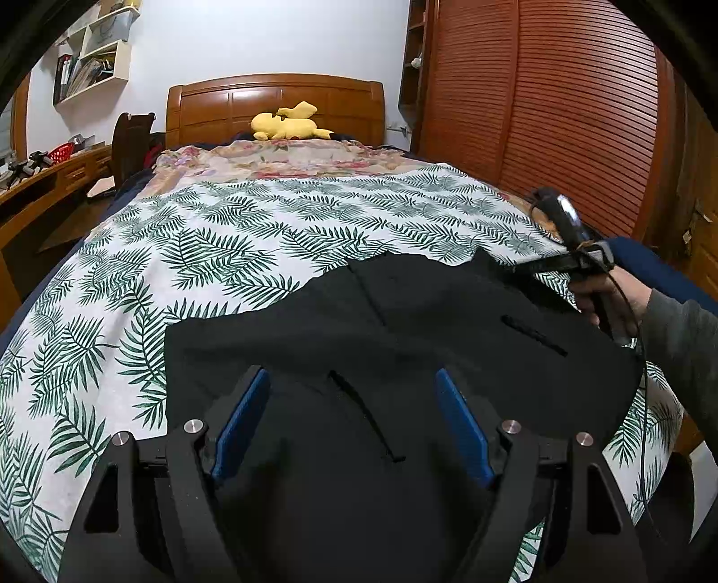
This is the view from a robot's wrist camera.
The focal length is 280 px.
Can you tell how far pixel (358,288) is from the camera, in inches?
It's about 11.2 in away.

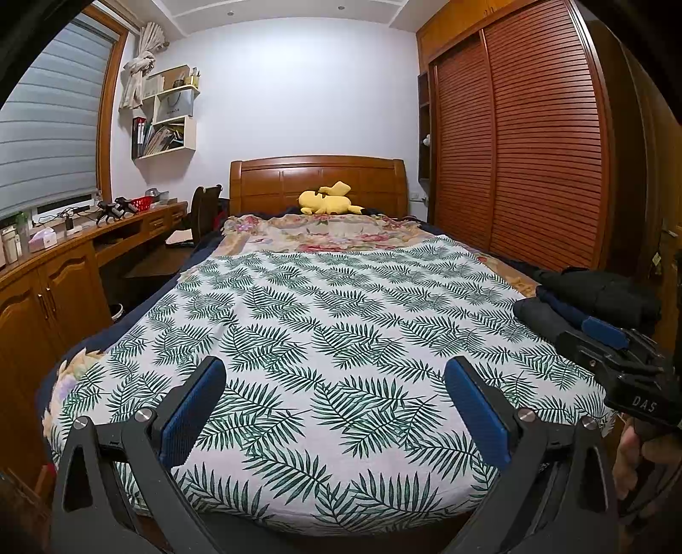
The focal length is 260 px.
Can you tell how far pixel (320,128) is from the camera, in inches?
It's about 71.3 in away.

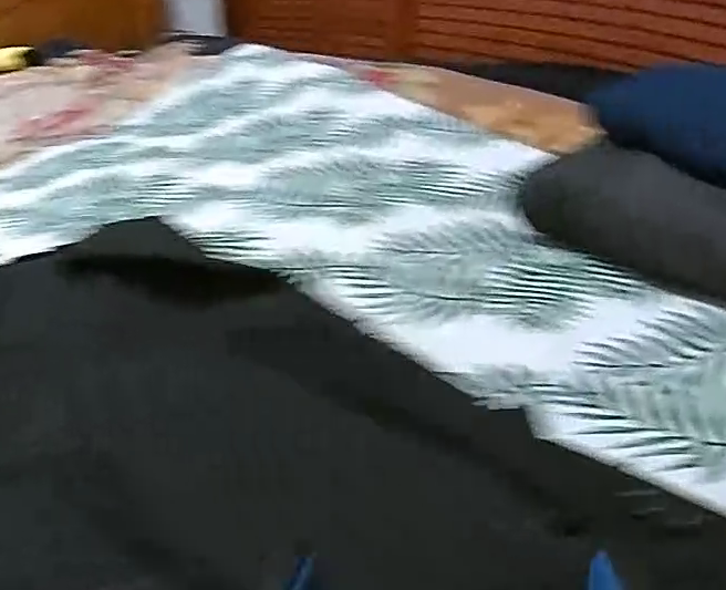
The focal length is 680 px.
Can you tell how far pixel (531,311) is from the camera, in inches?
It's about 15.8 in away.

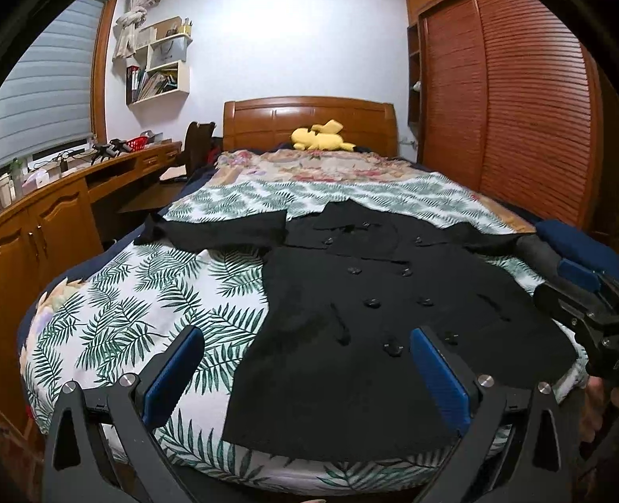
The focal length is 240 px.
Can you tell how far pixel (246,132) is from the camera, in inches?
It's about 67.1 in away.

